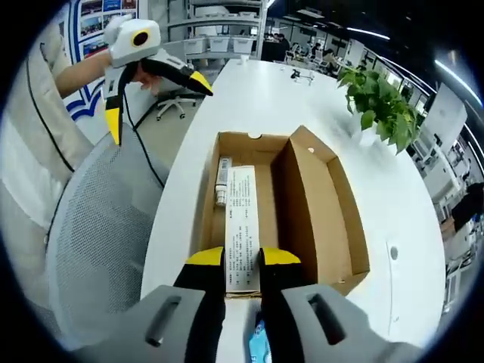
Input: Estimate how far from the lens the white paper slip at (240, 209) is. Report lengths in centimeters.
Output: 13.6 cm
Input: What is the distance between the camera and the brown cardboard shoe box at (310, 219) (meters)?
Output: 0.215 m
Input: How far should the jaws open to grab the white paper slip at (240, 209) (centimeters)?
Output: 2.7 cm
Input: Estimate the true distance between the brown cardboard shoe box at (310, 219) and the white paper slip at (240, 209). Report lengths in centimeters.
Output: 13.3 cm
